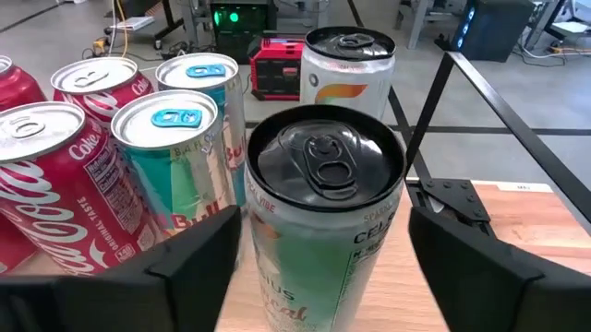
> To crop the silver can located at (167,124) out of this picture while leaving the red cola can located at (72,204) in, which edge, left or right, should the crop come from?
right
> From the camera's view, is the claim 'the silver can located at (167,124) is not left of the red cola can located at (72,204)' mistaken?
no
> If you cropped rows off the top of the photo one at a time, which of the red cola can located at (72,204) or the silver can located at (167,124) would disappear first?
the silver can
